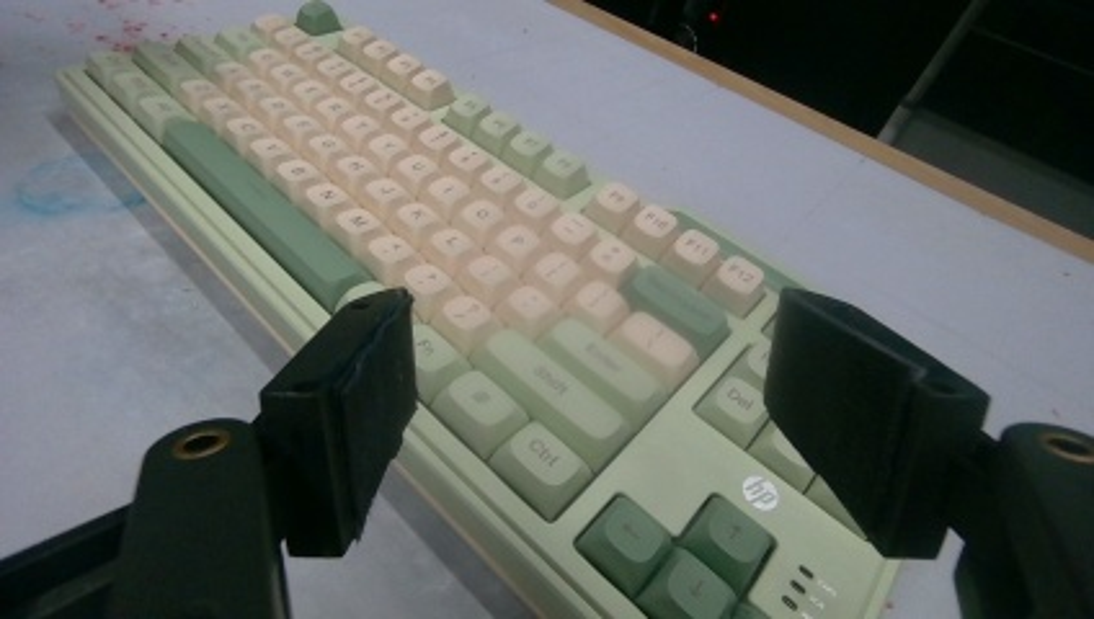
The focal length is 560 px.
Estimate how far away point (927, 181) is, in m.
0.409
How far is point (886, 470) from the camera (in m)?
0.073
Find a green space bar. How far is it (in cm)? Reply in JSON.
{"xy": [279, 225], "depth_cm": 19.1}
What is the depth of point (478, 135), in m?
0.248
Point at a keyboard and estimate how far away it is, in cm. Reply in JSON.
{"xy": [344, 176], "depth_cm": 21.6}
